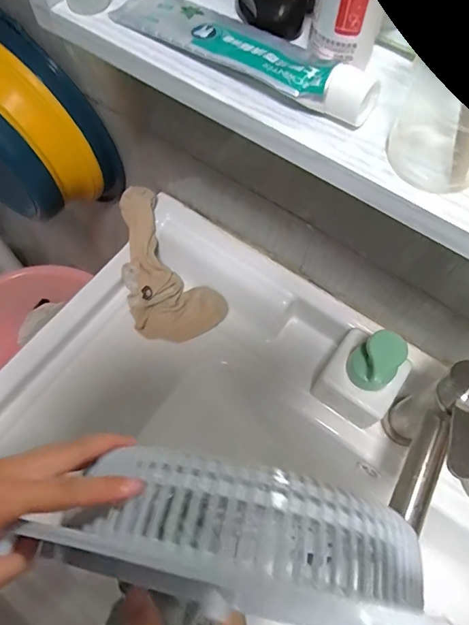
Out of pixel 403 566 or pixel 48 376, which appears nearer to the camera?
pixel 403 566

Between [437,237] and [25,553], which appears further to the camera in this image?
[25,553]

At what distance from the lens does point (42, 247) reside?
1.54m

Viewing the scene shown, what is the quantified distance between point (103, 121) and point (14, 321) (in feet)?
1.96

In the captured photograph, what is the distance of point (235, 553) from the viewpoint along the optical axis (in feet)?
0.82

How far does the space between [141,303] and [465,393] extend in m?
0.36

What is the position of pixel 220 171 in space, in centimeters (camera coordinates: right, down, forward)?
(-1.6, -16.3, 53.2)

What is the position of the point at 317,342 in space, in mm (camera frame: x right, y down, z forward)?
(101, 36, 564)

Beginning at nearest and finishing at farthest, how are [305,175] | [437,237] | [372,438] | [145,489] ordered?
1. [437,237]
2. [145,489]
3. [305,175]
4. [372,438]

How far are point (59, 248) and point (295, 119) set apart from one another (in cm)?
146.8

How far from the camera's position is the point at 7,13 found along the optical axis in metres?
0.50

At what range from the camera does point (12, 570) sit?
281 mm

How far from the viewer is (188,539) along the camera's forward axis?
258mm

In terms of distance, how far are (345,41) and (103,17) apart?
151mm

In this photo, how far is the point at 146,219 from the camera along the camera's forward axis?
0.56m

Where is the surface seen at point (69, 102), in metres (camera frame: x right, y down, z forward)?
(-0.208, -0.266, 0.580)

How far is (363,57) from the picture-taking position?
25.9cm

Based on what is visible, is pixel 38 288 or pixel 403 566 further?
pixel 38 288

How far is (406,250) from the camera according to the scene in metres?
0.44

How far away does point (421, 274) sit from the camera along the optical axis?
452 millimetres

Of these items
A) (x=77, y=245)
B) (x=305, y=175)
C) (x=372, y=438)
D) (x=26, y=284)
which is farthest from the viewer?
(x=77, y=245)

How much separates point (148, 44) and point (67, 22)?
0.06 meters
